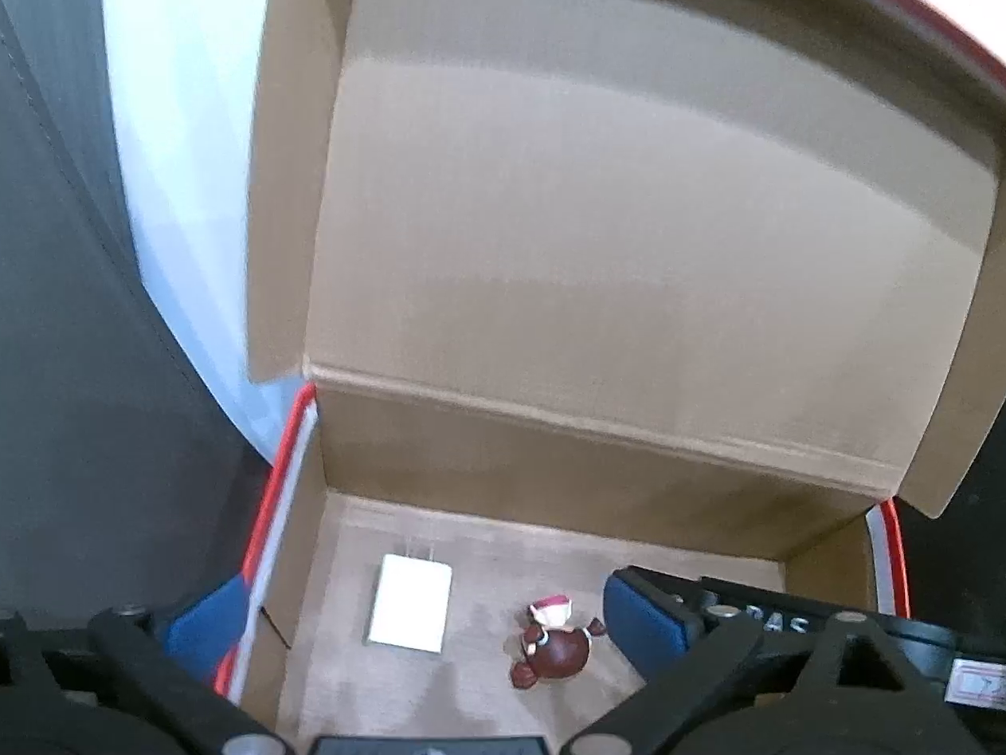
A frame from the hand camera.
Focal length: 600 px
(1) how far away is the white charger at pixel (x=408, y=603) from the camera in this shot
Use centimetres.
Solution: 29.6 cm.
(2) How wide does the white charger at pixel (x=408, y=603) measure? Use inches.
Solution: 1.5 in.
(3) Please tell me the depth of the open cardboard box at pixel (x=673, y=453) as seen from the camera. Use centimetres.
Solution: 25.5 cm.
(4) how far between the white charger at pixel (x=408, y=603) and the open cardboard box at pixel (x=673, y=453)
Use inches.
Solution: 5.9 in.
